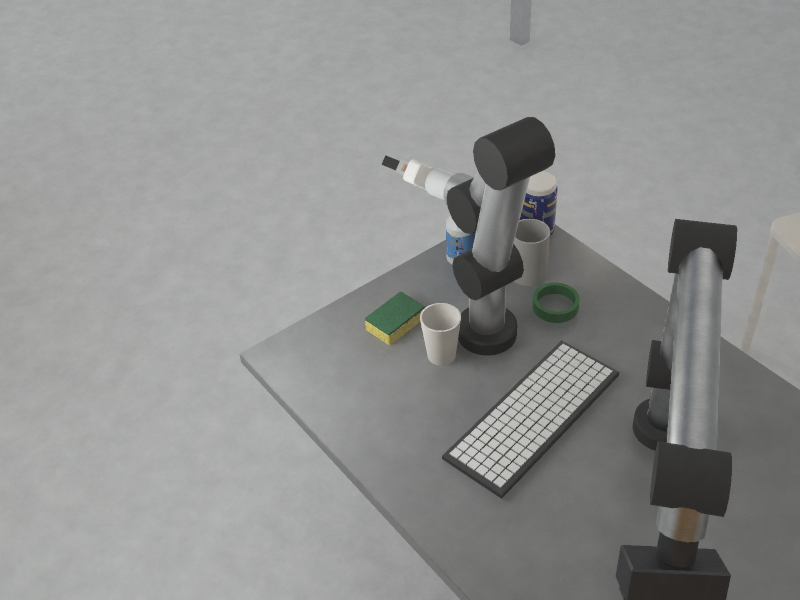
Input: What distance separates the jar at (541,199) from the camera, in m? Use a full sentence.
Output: The camera is separated from the jar at (541,199) by 2.06 m.
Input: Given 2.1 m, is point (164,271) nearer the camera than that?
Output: No.
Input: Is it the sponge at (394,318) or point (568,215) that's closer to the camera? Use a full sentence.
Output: Comparing how far the sponge at (394,318) and point (568,215) are from the camera, the nearer is the sponge at (394,318).
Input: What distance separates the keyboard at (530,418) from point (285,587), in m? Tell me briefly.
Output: From the keyboard at (530,418) to point (285,587) it is 0.93 m.
